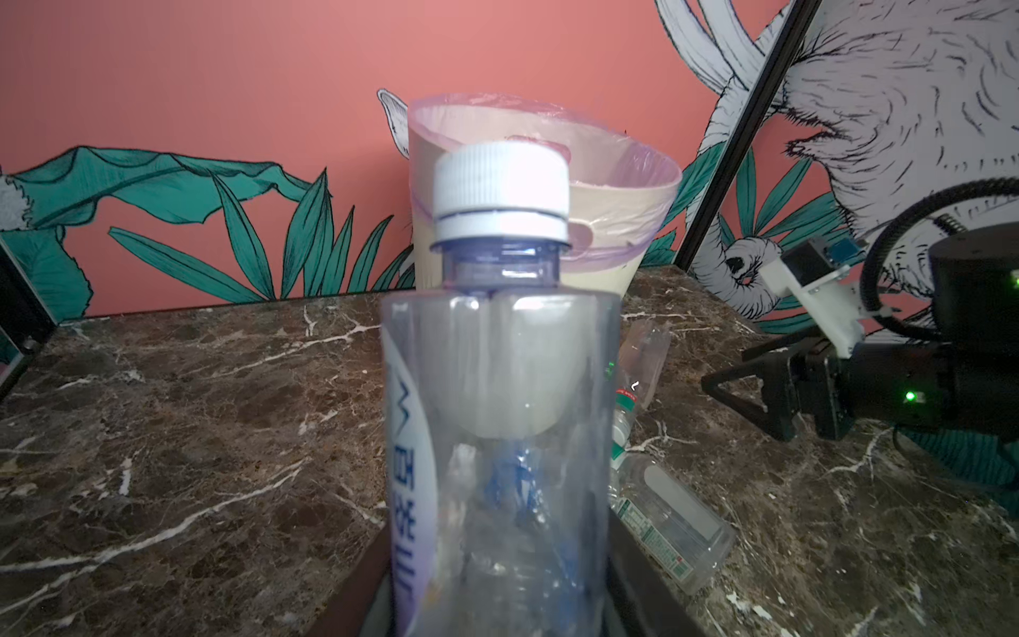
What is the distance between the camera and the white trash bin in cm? 25.4 centimetres
